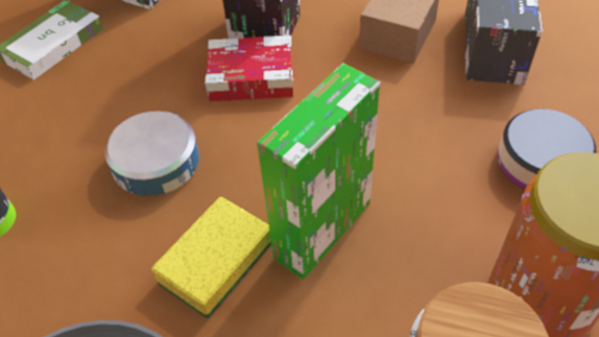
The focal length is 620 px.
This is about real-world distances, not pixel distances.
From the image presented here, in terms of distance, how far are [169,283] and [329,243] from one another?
5.43 inches

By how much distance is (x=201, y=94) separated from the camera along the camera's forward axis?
2.226ft

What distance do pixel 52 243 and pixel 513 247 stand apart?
1.300ft

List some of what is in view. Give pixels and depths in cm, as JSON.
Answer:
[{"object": "box", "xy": [319, 168], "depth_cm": 44.4}]

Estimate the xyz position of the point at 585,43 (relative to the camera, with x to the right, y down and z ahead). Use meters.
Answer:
(0.330, -0.144, 0.707)

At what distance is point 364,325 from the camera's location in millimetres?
506

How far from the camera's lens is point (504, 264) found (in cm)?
46.1

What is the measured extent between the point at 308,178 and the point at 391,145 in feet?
0.68

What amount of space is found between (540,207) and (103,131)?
44.3cm

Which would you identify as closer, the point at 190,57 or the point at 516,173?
the point at 516,173

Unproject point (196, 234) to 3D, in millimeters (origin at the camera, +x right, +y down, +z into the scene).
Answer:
(-88, 56, 534)

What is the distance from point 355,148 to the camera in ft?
1.58

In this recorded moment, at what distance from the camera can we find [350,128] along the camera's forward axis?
453mm

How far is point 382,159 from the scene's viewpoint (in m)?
0.61

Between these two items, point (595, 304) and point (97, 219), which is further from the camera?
point (97, 219)

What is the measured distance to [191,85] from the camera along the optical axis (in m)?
0.69

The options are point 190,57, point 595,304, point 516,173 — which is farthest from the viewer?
point 190,57

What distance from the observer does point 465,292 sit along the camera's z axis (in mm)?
377
